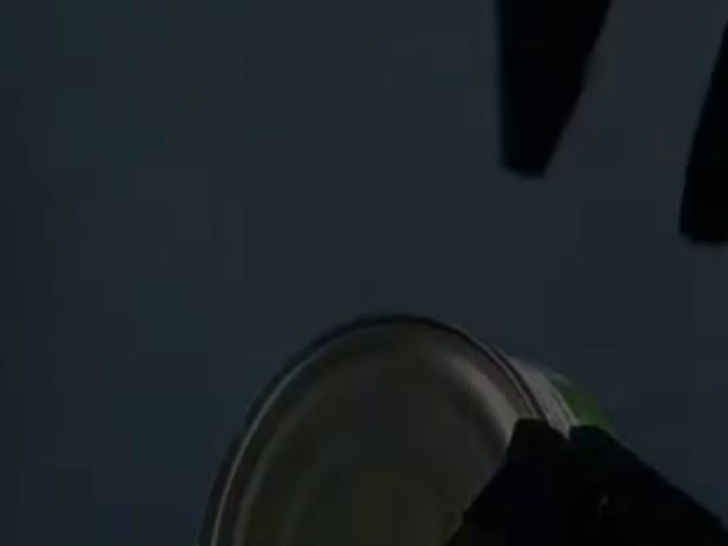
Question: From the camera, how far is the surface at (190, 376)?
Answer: Depth: 220 mm.

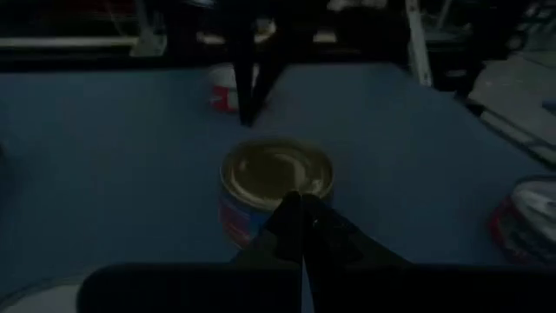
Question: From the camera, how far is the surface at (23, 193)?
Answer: Depth: 221 mm.

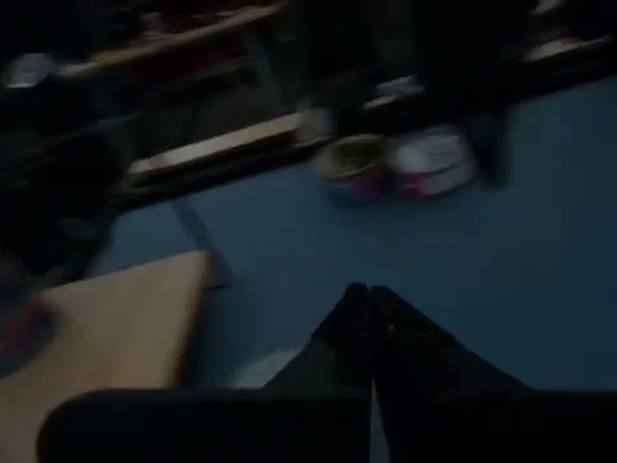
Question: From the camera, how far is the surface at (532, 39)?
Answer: Depth: 227 mm.

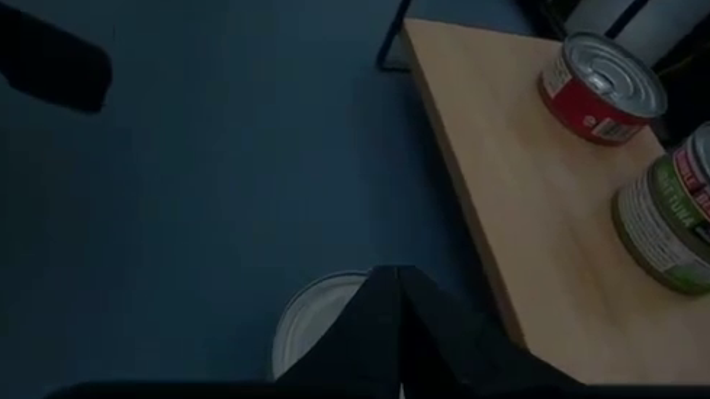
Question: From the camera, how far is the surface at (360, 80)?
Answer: Depth: 370 mm.

